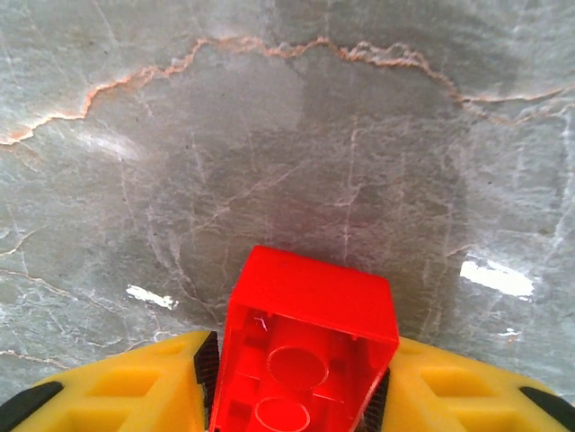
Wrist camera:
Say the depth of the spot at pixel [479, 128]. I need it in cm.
6.7 centimetres

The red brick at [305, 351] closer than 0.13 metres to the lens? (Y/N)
Y

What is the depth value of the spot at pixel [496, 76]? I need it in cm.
6.3 centimetres

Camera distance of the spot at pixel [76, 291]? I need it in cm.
10.4 centimetres

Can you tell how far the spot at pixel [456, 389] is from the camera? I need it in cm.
7.0 centimetres

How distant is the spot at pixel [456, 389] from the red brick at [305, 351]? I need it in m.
0.031 metres

